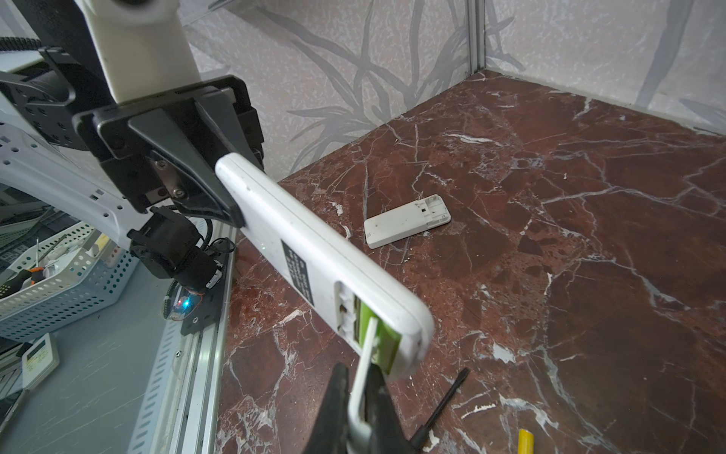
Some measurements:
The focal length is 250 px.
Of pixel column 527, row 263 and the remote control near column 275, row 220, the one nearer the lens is the remote control near column 275, row 220.
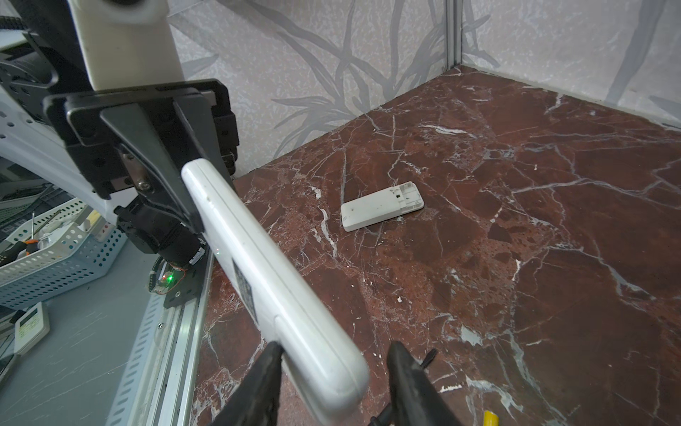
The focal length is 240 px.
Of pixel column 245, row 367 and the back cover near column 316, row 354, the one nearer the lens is the back cover near column 316, row 354.
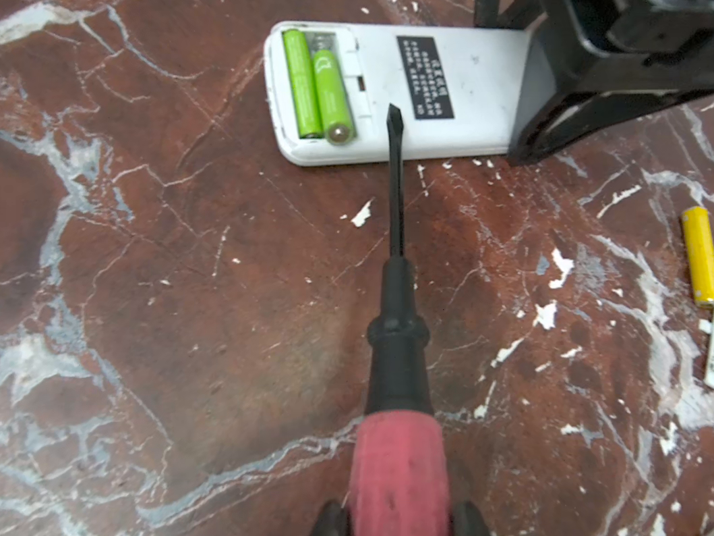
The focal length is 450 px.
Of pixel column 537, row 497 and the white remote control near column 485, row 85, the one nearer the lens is pixel column 537, row 497.
